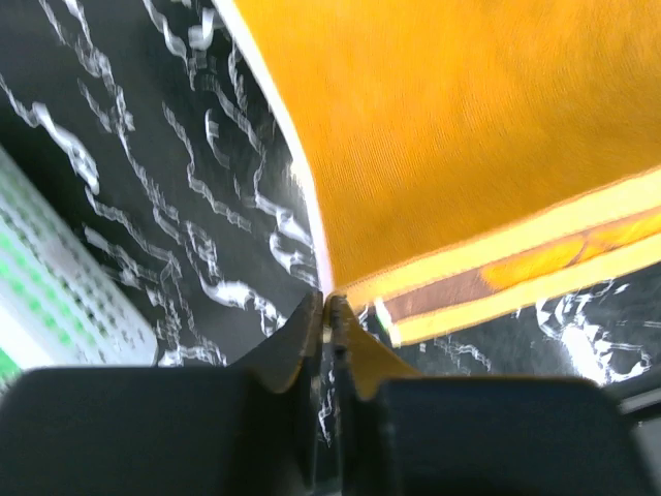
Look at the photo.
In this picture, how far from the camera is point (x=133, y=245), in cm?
25.5 cm

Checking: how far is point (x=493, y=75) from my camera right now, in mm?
193 mm

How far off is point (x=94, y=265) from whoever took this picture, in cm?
25.1 cm

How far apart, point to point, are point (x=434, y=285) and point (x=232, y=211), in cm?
12.8 cm

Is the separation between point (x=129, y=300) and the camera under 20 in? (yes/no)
Yes

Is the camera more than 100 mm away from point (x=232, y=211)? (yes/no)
Yes

